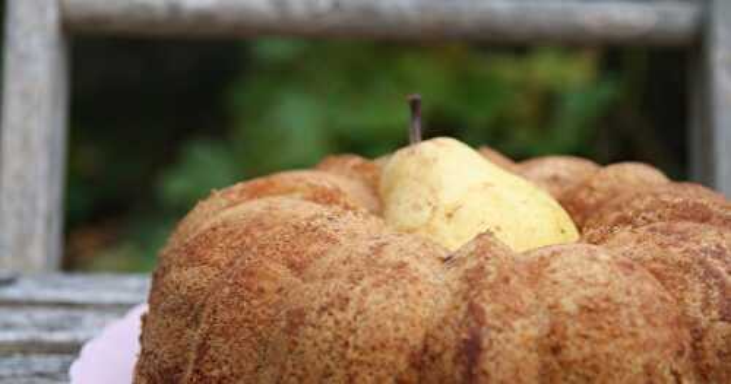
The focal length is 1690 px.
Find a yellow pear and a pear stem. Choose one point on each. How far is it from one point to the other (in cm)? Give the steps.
Yellow pear: pixel (467, 199), depth ≈ 58.1 cm
Pear stem: pixel (415, 118), depth ≈ 63.5 cm
Offset across the image ≈ 3.4 cm
Depth offset = 63.5 − 58.1 = 5.4 cm
Distance = √(offset across the image² + depth offset²) = √(3.4² + 5.4²) = 6.4 cm
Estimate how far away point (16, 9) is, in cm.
94.9
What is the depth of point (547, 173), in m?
0.668
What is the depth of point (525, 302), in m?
0.513
